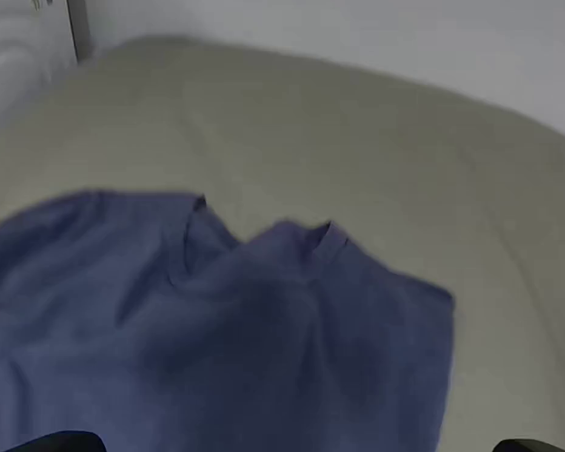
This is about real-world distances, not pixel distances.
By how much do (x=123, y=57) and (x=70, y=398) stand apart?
739mm

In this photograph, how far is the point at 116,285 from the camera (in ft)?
0.827

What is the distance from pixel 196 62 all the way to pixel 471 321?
67.5 cm

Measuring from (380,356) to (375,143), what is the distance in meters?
0.318

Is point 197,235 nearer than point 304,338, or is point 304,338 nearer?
point 304,338

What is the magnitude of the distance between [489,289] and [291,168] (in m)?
0.250

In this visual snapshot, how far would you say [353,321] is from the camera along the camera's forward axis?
25.0 centimetres

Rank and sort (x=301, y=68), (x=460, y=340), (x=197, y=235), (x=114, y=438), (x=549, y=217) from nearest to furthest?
(x=114, y=438) < (x=460, y=340) < (x=197, y=235) < (x=549, y=217) < (x=301, y=68)

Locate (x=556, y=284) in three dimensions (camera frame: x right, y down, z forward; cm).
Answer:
(30.9, 5.4, 30.3)

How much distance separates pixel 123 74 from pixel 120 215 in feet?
1.423

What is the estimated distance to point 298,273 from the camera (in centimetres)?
27.4

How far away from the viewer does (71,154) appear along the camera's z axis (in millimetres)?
394

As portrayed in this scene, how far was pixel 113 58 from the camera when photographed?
26.69 inches

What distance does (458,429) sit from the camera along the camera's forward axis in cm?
19.3

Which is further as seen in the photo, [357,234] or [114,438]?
[357,234]

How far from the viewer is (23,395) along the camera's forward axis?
0.184m

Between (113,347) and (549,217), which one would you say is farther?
(549,217)

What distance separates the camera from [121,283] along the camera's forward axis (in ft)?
0.831

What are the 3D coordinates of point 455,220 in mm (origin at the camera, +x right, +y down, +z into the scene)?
(195, -11, 358)

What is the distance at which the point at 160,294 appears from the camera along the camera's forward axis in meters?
0.251

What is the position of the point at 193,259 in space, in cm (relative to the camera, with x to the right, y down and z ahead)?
(-7.5, 2.7, 28.1)

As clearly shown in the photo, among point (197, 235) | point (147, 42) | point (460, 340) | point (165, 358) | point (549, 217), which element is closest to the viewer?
point (165, 358)

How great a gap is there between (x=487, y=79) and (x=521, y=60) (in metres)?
0.110
